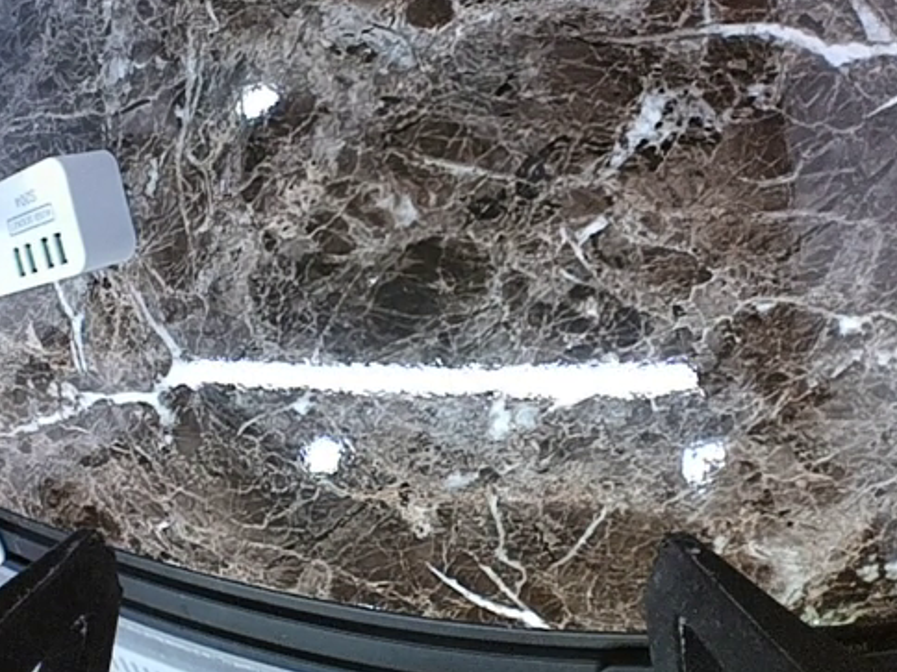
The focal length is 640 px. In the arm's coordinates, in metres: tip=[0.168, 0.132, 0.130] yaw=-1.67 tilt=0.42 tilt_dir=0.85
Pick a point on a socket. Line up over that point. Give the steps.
Socket: at (52, 224)
Where the gripper would land: (512, 338)
Gap right in the image ≈ -0.175 m
Gap up in the image ≈ 0.035 m
Image right, in the arm's axes = (cos(yaw), sin(yaw)) = (cos(-1.67), sin(-1.67)) = (-0.099, -0.995)
Image up, in the arm's axes = (-sin(yaw), cos(yaw)) = (0.995, -0.099)
Move = gap right · image right + gap up · image up = -0.175 · (-0.099, -0.995) + 0.035 · (0.995, -0.099) = (0.052, 0.171) m
Goal = tip + move = (0.168, 0.132) + (0.052, 0.171) = (0.220, 0.303) m
Length of the move = √(0.052² + 0.171²) = 0.179 m
Lined up before moving (within 0.02 m)? 0.179 ≥ 0.02, so no
